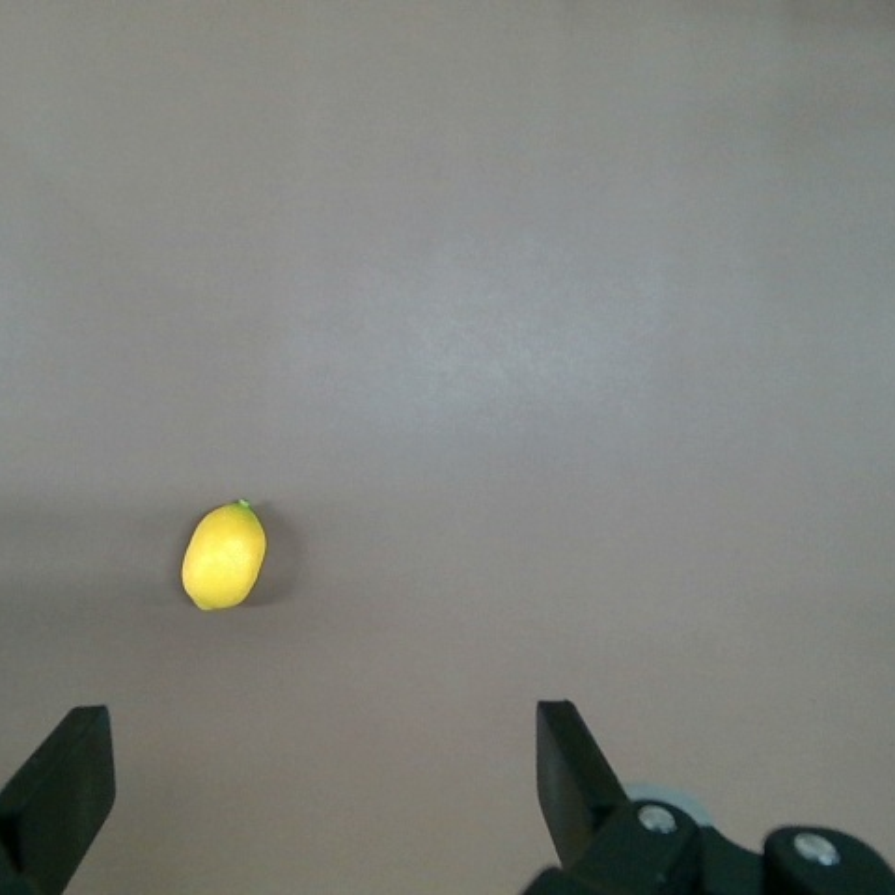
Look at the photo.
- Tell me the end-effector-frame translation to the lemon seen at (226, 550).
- It's 10.0 cm left, 6.4 cm down and 39.2 cm forward.
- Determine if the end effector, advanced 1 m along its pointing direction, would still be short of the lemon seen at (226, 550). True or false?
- false
